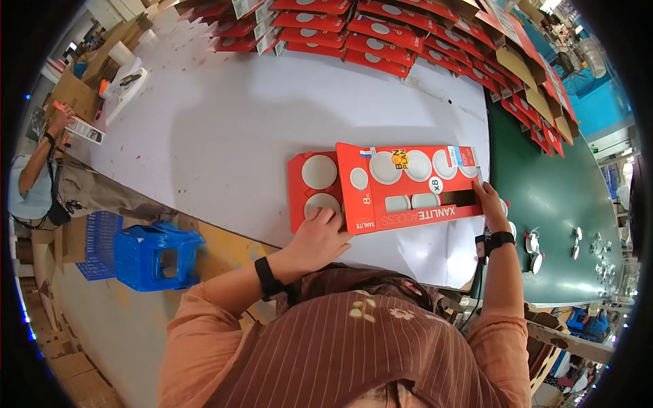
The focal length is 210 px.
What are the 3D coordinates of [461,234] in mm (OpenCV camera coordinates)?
(363, 67, 483)

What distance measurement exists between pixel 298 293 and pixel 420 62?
80.9 centimetres

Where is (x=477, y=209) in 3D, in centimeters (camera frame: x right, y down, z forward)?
(37.3, -0.2, 42.4)

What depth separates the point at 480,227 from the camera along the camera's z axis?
48.4 centimetres

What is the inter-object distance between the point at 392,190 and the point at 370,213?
0.07 metres

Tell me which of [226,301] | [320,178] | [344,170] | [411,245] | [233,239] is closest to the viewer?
[226,301]

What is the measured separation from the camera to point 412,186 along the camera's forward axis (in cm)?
43.1

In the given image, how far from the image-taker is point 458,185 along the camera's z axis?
1.429 feet

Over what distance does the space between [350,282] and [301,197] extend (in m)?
0.20

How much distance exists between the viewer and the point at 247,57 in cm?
52.7

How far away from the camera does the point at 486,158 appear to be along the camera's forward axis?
51.2 cm

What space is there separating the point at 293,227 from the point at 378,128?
1.079ft

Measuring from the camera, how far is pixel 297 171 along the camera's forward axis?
441 mm

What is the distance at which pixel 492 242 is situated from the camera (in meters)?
0.36

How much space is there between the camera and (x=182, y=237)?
0.98 m

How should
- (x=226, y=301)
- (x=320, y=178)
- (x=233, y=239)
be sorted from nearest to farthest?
(x=226, y=301)
(x=320, y=178)
(x=233, y=239)

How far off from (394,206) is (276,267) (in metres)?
0.27

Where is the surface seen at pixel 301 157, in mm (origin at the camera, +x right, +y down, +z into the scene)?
(-56, -112, 434)

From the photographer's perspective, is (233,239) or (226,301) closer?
(226,301)

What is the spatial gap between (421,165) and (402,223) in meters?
0.14

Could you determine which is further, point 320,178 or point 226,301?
point 320,178

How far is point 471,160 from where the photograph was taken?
0.44m
